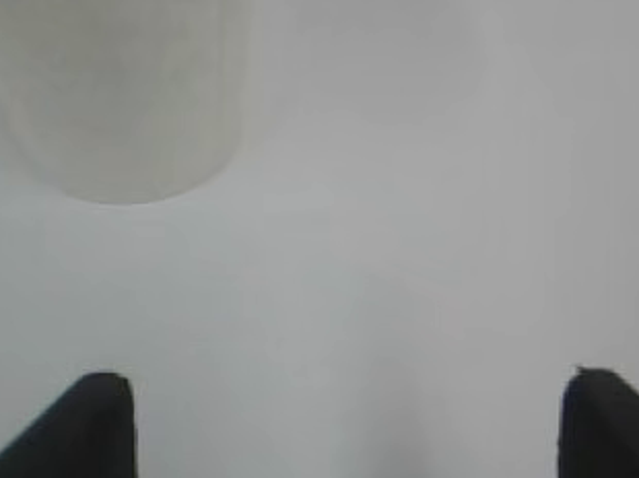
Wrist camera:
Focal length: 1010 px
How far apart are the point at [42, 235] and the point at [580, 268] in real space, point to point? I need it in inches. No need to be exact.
5

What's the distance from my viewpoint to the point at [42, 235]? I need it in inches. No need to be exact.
9

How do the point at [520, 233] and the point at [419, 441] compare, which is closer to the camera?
point at [419, 441]

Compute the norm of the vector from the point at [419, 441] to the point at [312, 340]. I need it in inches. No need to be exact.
1

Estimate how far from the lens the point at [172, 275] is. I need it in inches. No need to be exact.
8

